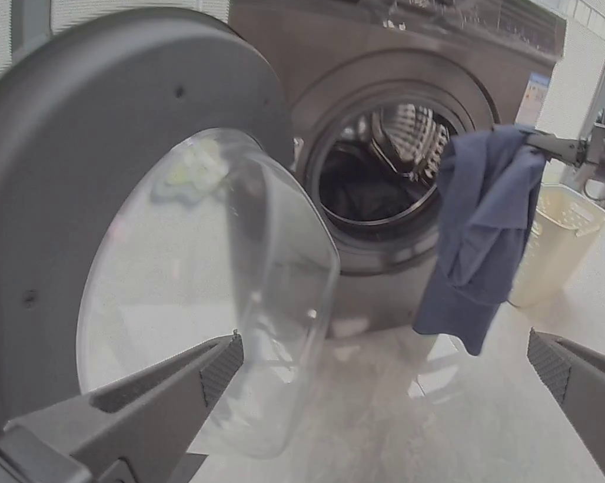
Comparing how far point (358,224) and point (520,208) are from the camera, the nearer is point (520,208).
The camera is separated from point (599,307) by 83.6 centimeters.
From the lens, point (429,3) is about 31.5 centimeters away.
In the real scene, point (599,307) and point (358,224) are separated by 107.8 centimeters, point to point.
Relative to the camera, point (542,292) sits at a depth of 84.2 centimeters.
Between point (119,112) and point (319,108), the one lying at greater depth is point (319,108).
